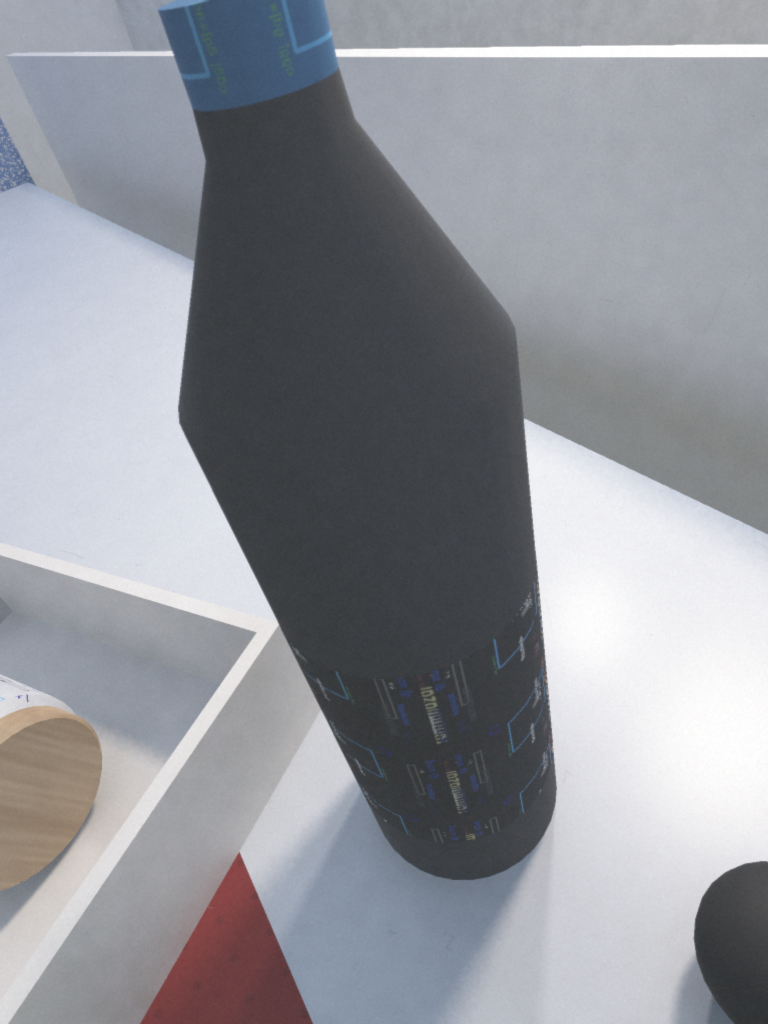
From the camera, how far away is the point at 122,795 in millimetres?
360

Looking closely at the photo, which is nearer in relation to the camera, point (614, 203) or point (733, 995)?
point (733, 995)

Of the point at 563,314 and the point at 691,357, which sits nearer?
the point at 691,357

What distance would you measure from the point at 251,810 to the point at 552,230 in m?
0.439

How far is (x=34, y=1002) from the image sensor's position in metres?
0.234

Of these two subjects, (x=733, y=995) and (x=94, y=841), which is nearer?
(x=733, y=995)

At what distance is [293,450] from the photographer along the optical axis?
14.6 centimetres

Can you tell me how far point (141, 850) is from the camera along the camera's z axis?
0.882 feet

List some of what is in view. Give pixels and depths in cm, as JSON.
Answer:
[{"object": "bottle", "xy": [365, 441], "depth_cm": 14.4}]

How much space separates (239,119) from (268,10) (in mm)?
18

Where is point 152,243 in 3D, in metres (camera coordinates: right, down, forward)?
(-0.343, -0.397, 1.025)

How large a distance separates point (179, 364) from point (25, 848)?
1.658 ft

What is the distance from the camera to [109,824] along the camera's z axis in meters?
0.350

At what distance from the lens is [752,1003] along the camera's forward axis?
216mm

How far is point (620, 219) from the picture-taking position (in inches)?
18.18

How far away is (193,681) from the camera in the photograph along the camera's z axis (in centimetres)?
40.5

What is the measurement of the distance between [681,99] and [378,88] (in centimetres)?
28.6

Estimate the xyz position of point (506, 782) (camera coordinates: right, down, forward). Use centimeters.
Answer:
(4.5, 9.8, 25.2)
